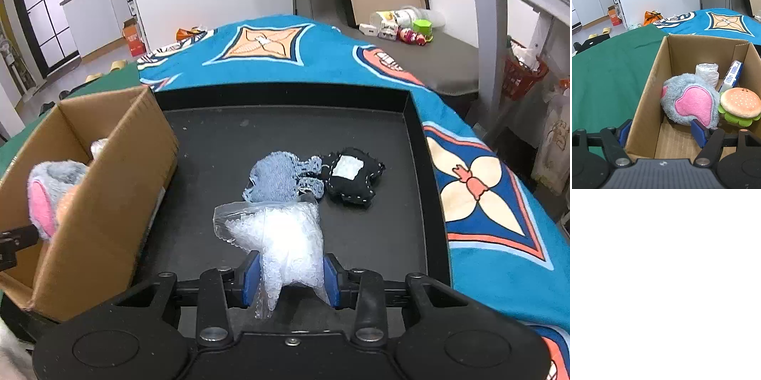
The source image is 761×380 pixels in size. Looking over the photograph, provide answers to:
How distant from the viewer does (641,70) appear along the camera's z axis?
0.332m

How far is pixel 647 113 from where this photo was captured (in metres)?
0.146

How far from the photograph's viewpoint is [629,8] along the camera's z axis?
123.4 centimetres

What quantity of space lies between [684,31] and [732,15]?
0.259 m

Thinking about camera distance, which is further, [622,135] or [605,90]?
[605,90]

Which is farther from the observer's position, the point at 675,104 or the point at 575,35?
the point at 575,35

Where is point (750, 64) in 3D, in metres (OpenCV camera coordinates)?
(0.134, -0.045, 0.187)

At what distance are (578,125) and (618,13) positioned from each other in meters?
1.856

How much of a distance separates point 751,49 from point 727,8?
122.2cm

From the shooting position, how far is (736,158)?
0.191 feet

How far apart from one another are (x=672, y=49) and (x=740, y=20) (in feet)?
1.347

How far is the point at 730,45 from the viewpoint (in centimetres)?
20.1

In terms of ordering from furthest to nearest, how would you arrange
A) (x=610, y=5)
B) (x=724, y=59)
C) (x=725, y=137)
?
1. (x=610, y=5)
2. (x=724, y=59)
3. (x=725, y=137)

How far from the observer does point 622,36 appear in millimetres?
472

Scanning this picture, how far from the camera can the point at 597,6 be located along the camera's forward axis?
1.803m

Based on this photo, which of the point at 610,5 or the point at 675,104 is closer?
the point at 675,104

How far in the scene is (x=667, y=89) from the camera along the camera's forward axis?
182 mm

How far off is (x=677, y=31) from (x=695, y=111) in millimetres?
362

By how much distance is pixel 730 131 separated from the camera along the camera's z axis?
0.187 m

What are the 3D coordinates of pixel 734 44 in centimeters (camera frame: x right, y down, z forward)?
(11.4, -8.2, 19.7)

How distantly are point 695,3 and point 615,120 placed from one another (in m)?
1.653

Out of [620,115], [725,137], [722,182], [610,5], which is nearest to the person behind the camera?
[722,182]

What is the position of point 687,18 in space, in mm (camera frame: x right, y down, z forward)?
(87, -305, 489)
